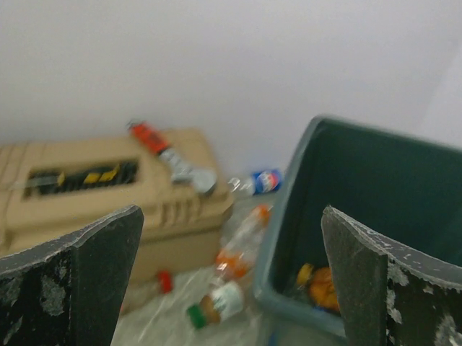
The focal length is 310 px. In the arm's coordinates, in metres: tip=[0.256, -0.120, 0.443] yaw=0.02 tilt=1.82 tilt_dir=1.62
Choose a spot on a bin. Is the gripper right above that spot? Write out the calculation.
Bin: at (445, 198)
Going straight down, the gripper lands: below the image
Offset right in the image ≈ 0.314 m
Offset up in the image ≈ 0.230 m
Image right, in the arm's axes = (cos(yaw), sin(yaw)) = (cos(0.02), sin(0.02)) = (1.000, 0.020)
Image up, in the arm's axes = (-sin(yaw), cos(yaw)) = (-0.020, 1.000)
Move = offset right · image right + offset up · image up = 0.314 · (1.000, 0.020) + 0.230 · (-0.020, 1.000) = (0.309, 0.236) m
Target = tip + move = (0.256, -0.120) + (0.309, 0.236) = (0.565, 0.116) m
Length of the move = √(0.309² + 0.236²) = 0.389 m
Lined up (within 0.02 m)? 0.389 ≥ 0.02, so no
